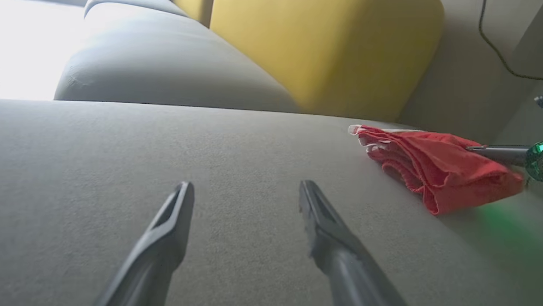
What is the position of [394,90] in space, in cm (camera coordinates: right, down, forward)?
(31.8, -16.4, 72.9)

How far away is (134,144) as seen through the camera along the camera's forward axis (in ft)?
0.882

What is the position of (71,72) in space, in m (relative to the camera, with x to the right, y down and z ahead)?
(-0.396, -0.159, 0.483)

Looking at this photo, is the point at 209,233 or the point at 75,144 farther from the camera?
the point at 75,144

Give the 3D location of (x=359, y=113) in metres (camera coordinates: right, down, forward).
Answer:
(0.231, -0.103, 0.734)

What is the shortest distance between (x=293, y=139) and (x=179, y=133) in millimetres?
155

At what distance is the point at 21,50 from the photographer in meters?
1.265

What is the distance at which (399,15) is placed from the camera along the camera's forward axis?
62.5 centimetres

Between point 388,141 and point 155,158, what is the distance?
29.4 centimetres

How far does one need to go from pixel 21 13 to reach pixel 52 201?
263.7 centimetres

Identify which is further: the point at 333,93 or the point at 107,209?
the point at 333,93

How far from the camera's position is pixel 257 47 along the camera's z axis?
0.933 meters

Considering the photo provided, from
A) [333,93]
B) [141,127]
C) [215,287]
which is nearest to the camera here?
[215,287]

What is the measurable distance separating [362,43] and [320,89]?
0.139m

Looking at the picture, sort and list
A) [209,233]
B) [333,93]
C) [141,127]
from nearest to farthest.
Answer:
[209,233]
[141,127]
[333,93]

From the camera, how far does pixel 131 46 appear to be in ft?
2.054

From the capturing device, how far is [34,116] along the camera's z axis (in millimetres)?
264

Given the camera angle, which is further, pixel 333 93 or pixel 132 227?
pixel 333 93

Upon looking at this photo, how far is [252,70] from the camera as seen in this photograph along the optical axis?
2.538 feet

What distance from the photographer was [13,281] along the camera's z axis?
0.442 feet

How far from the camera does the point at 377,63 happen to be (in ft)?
2.195

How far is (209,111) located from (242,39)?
76.6cm

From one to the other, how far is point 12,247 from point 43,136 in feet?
0.444
